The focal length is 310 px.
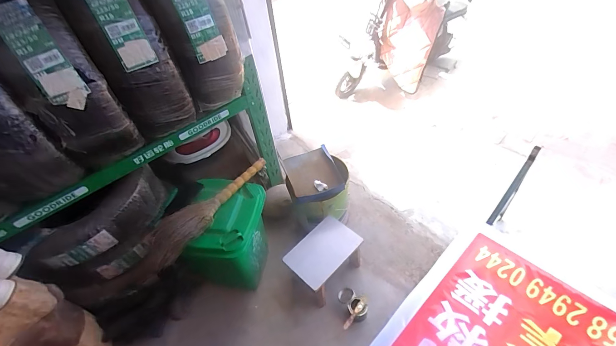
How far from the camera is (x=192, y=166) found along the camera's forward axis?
1.547 metres

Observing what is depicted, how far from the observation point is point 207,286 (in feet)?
4.620

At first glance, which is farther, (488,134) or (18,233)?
(488,134)

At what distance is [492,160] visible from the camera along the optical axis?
6.746 feet

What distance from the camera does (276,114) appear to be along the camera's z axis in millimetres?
2023

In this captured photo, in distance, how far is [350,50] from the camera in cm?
249.4

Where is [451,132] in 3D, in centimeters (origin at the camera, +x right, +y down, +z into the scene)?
(113.3, -32.1, 247.2)

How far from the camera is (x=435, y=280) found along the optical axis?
1.262 meters

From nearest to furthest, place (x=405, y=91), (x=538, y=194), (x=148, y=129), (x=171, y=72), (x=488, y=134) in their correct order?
1. (x=171, y=72)
2. (x=148, y=129)
3. (x=538, y=194)
4. (x=488, y=134)
5. (x=405, y=91)

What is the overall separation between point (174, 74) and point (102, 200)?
1.972 ft

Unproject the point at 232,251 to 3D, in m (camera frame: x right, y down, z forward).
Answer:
(-0.265, 0.274, 1.095)

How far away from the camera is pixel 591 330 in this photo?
1066mm

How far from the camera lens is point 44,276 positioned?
120.3 centimetres

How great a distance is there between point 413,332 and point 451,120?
1.851m

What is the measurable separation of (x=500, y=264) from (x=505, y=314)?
0.186m

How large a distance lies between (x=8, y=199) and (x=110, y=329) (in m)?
0.651

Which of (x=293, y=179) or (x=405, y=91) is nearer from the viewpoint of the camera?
(x=293, y=179)

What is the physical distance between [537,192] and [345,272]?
125.6cm

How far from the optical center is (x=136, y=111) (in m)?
1.048

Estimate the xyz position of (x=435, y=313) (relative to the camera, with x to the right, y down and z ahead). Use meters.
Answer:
(0.483, 0.533, 1.187)

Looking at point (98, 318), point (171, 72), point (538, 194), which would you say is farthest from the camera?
point (538, 194)

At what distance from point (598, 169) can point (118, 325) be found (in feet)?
9.174

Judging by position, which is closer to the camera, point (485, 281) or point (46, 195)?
point (46, 195)
